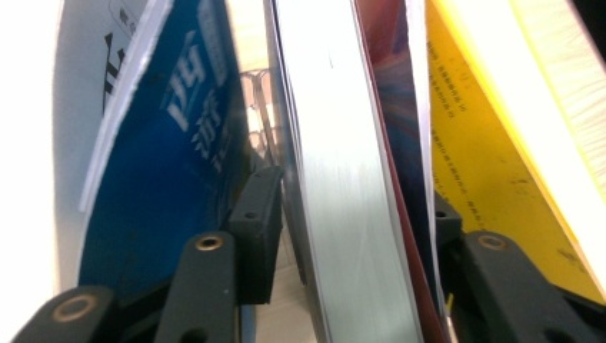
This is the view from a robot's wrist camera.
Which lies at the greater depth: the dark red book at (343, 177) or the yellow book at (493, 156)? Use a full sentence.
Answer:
Of the dark red book at (343, 177) and the yellow book at (493, 156), the more remote from the camera is the yellow book.
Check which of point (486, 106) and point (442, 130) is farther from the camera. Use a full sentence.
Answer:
Depth comparison of point (486, 106) and point (442, 130): the farther is point (442, 130).
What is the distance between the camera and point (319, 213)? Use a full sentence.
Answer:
The range from the camera to point (319, 213) is 69 mm.
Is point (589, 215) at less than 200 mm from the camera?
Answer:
yes
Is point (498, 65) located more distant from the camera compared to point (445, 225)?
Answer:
yes
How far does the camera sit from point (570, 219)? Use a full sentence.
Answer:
Point (570, 219) is at a depth of 90 mm.
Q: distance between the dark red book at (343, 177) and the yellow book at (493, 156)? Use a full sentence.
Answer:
The segment joining the dark red book at (343, 177) and the yellow book at (493, 156) has a length of 63 mm.
